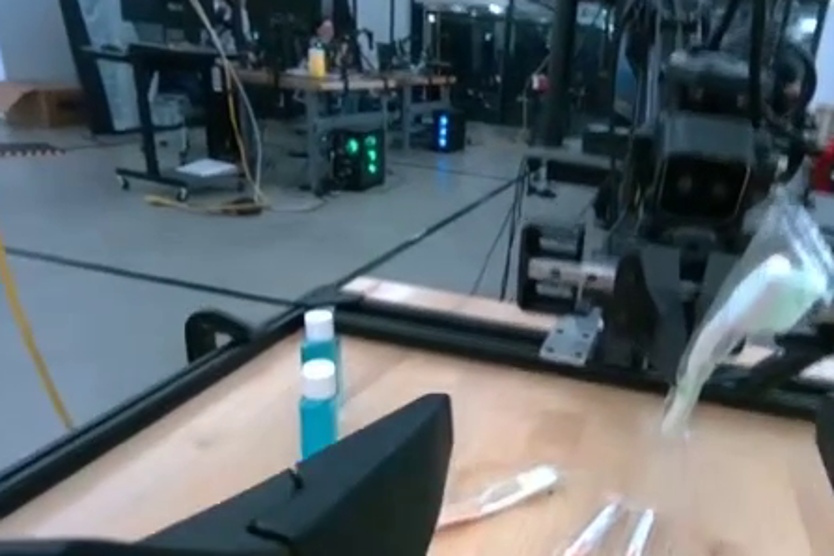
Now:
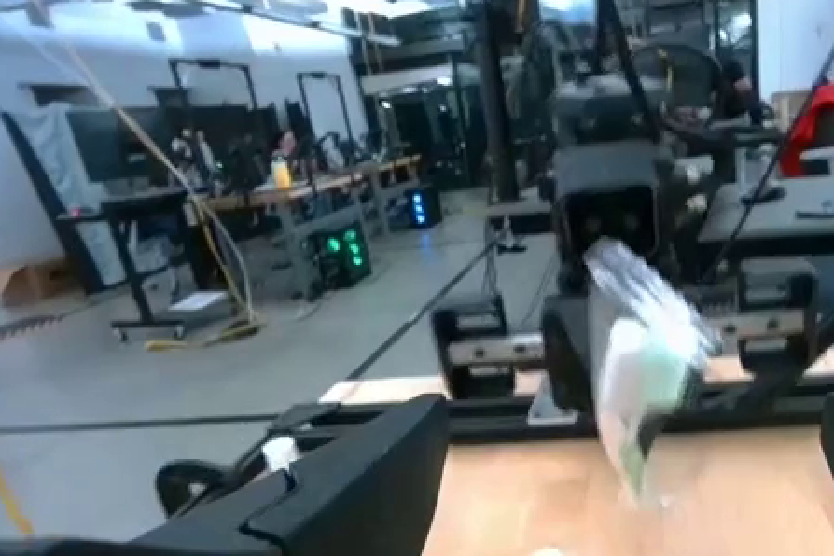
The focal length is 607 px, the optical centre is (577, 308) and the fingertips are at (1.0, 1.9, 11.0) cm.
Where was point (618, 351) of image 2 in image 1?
[768, 279]
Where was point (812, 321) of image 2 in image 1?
out of view
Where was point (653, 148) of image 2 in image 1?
[754, 131]
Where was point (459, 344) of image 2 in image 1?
[540, 260]
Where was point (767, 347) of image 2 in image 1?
[804, 331]
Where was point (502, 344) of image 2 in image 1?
[577, 270]
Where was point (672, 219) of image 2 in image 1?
[752, 198]
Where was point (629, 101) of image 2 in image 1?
[743, 83]
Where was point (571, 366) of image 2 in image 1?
[636, 304]
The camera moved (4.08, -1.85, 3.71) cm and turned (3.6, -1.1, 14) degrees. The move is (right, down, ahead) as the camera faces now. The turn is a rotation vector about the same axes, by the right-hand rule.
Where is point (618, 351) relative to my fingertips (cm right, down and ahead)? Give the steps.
Match in image 1: (768, 279)
Lens distortion: small
Without the rotation = (768, 279) rotated by (-3.6, 1.1, -14) degrees = (772, 270)
Disparity in x = 772 − 618 = 154 px
Pixels from centre = 772 − 577 = 195 px
Depth = (focal length × move right − pixels from centre × move ahead) ÷ disparity = (607 × 4.08 − 195 × 3.71) ÷ 154 = (2476.56 − 723.45) ÷ 154 = 1753.11 ÷ 154 = 11.4 cm
Right of the camera = (x − centre x) × depth ÷ focal length = (618 − 577) × 11.4 ÷ 607 = 0.8 cm
Down from the camera = (y − centre y) × depth ÷ focal length = (351 − 308) × 11.4 ÷ 607 = 0.8 cm
From the fingertips = (right, down, depth) − fingertips = (0.8, 0.8, 11.4) − (1.0, 1.9, 11.0) = (-0.2, -1.1, 0.4) cm
Would closing now pinch that exact spot? maybe
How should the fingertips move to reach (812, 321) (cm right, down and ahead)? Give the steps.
Match in image 1: out of view, so can't triangulate
Estimated depth ≈ 28.8 cm
Right of the camera = (x − centre x) × depth ÷ focal length = (812 − 577) × 28.8 ÷ 607 = 11.1 cm
Down from the camera = (y − centre y) × depth ÷ focal length = (321 − 308) × 28.8 ÷ 607 = 0.6 cm
From the fingertips = (right, down, depth) − fingertips = (11.1, 0.6, 28.8) − (1.0, 1.9, 11.0) = (10.1, -1.3, 17.8) cm
Would closing now pinch that exact spot? no
